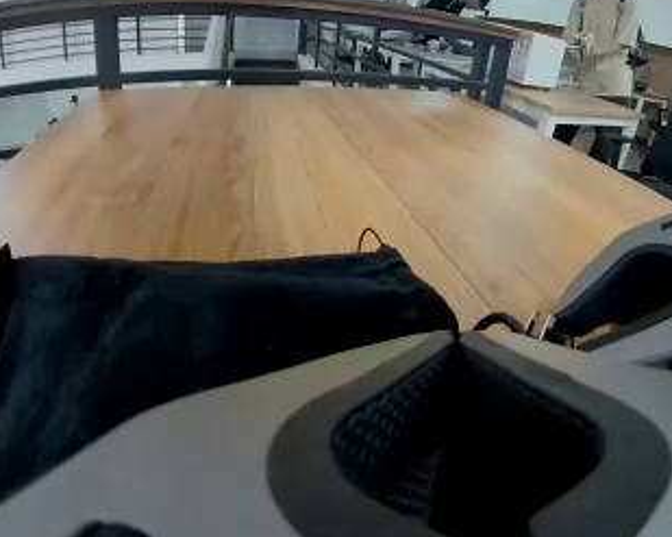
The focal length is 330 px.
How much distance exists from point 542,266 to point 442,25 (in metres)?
0.922

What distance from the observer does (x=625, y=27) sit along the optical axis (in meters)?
0.997

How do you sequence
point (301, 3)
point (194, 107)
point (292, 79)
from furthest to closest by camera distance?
1. point (292, 79)
2. point (301, 3)
3. point (194, 107)

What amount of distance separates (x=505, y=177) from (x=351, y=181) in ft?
0.746

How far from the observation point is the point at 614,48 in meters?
1.084

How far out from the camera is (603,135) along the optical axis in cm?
111.0

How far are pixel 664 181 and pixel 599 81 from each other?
0.741 metres

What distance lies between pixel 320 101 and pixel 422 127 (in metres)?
0.250

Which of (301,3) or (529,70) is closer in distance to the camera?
(301,3)

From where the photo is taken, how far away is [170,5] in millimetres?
671

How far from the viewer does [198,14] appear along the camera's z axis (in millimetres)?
709

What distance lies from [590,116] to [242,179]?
1.359 m

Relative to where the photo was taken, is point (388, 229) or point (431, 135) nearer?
point (388, 229)

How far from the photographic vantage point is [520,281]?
26.5 centimetres

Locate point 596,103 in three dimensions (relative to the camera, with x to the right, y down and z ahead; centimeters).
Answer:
(129.2, -79.1, 115.2)

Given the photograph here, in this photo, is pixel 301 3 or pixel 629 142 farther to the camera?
pixel 629 142

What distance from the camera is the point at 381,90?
79.5cm

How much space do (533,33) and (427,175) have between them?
124.8cm

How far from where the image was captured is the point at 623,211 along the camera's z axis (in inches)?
13.47

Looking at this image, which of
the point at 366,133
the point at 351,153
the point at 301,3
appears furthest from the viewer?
the point at 301,3

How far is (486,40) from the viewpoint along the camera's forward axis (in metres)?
0.858

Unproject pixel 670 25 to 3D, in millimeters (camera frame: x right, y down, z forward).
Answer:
(3747, -2657, 1741)

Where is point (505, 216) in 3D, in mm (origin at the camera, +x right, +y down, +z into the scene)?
(193, -54, 343)
